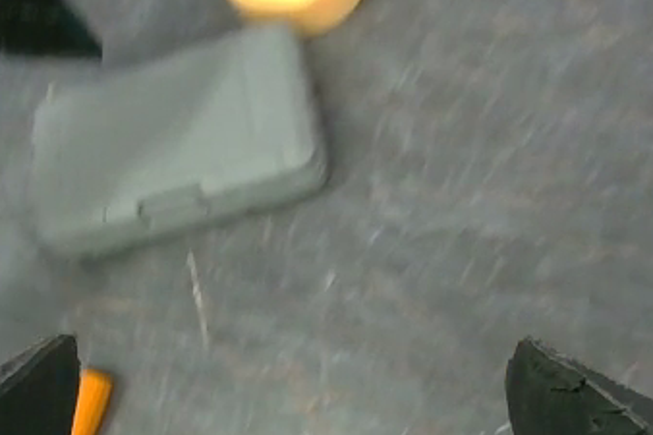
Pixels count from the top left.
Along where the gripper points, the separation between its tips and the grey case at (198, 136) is 294 millimetres.
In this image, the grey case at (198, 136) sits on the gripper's left.
